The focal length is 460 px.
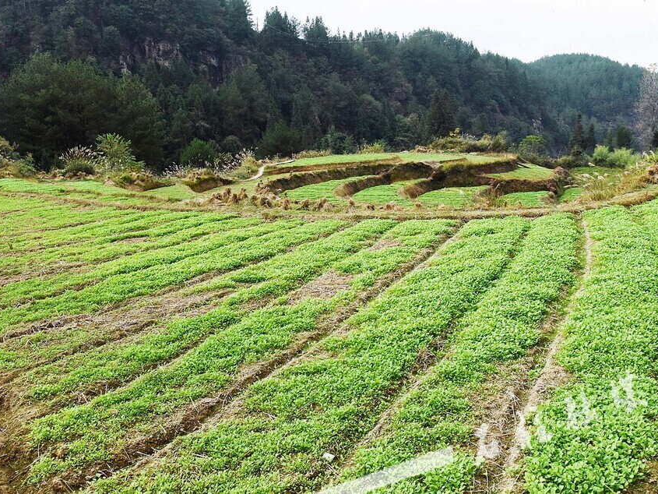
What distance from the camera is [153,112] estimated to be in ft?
162

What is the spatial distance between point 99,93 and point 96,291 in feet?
131

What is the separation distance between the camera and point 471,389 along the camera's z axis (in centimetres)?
468

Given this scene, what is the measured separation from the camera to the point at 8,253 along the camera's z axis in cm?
1098

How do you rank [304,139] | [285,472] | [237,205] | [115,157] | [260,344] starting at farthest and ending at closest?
1. [304,139]
2. [115,157]
3. [237,205]
4. [260,344]
5. [285,472]

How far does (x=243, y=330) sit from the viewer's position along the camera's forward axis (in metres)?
6.48

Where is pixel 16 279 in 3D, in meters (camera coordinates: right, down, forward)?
(-6.10, 0.63, 9.32)

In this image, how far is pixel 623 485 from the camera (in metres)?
3.32

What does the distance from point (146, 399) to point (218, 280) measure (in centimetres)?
351

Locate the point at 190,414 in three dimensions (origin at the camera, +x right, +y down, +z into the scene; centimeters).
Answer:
(-148, 179, 498)

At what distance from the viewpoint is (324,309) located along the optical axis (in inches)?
274

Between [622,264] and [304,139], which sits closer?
[622,264]

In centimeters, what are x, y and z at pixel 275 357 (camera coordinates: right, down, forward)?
(-67, 139, 579)

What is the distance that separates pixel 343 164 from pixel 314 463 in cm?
2252

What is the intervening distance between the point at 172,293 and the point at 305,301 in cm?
255

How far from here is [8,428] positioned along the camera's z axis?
518 cm

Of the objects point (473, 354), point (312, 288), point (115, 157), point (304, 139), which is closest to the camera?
point (473, 354)

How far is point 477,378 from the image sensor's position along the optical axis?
15.8ft

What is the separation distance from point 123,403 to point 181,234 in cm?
731

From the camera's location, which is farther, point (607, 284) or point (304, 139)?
point (304, 139)

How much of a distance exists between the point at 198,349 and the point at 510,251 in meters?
5.74

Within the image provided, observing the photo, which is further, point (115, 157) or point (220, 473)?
point (115, 157)

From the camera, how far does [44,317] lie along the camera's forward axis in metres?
7.50
